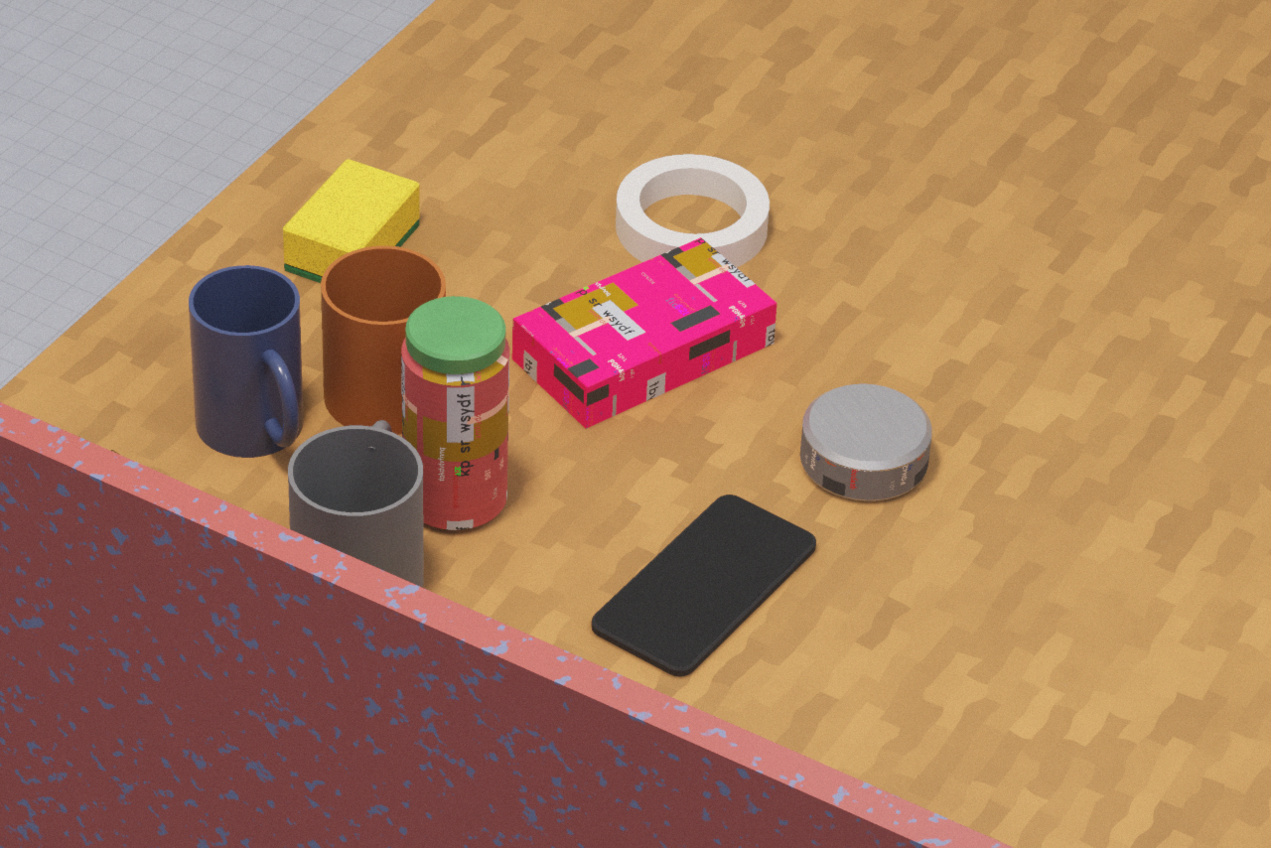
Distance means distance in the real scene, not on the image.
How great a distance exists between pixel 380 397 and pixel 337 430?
0.12 metres

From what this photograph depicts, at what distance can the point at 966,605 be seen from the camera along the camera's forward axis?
2335 mm

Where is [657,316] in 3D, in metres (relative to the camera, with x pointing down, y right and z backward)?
(-0.073, 0.015, -2.480)

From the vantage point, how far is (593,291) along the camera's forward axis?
249.7cm

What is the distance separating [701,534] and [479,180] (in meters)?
0.41

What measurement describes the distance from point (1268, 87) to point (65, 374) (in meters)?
0.94

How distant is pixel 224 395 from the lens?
2382 mm

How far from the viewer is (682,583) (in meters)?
2.33

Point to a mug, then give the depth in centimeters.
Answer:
(360, 496), 233.6 centimeters

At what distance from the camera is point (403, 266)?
2.44 metres

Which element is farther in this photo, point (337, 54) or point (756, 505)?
point (337, 54)

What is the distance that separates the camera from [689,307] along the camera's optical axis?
8.164 feet

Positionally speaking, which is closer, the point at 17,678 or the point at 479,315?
the point at 17,678

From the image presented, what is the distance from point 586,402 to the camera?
7.980 ft

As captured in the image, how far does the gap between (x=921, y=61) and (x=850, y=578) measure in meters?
0.57

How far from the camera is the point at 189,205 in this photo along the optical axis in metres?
3.81

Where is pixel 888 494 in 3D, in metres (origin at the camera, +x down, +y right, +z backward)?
(0.046, 0.165, -2.398)

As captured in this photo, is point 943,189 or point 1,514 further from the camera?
point 943,189
